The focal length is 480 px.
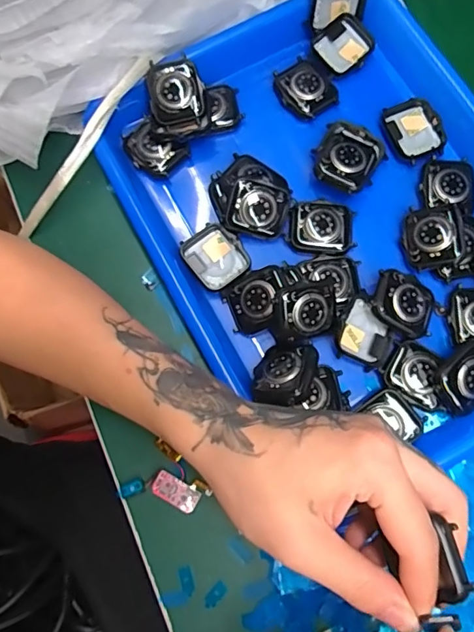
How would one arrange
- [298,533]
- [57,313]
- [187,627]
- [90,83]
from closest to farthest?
[298,533] < [57,313] < [187,627] < [90,83]

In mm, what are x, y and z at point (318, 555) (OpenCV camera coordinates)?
(35, 101, 202)

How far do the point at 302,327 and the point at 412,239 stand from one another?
0.101m

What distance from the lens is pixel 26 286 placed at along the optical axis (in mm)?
270

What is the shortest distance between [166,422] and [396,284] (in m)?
0.174

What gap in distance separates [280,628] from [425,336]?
0.204 metres

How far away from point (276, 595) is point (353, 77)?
365mm

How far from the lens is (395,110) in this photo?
35.1 centimetres

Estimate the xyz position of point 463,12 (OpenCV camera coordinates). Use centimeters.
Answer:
(20.4, -27.4, 43.0)

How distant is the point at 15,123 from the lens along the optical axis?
29.5 centimetres

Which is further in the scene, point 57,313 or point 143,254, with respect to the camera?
point 143,254

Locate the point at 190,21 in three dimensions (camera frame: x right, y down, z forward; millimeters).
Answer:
(-32, -207, 334)

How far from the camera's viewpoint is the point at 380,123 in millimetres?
356

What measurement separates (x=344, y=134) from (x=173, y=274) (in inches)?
6.14

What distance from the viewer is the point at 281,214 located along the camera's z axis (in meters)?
0.331

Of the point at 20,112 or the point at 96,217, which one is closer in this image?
the point at 20,112

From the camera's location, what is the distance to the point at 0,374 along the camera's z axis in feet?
2.796

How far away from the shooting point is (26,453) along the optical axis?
49.8 centimetres

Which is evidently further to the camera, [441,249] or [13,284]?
[441,249]

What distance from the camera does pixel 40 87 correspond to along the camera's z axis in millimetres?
300

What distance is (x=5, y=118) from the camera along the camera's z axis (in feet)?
0.971

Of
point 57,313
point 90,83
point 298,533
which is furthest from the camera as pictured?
point 90,83

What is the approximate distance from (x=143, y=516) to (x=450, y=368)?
21.7 cm
